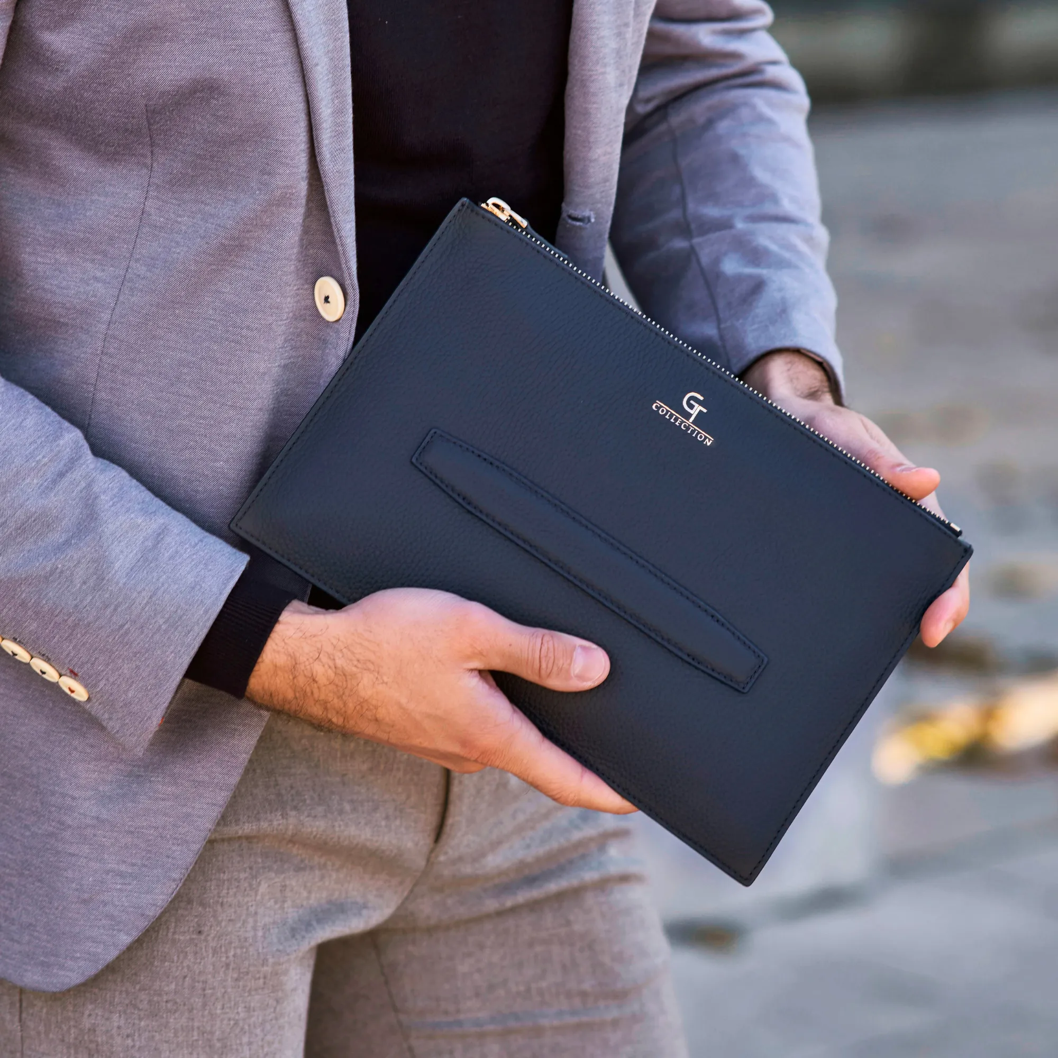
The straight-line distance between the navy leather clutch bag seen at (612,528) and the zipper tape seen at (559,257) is twelve centimetres.
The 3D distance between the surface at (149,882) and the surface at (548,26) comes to forty-five centimetres.
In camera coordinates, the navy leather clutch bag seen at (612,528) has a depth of ninety-three centimetres.
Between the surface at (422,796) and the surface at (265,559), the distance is fifteen centimetres.
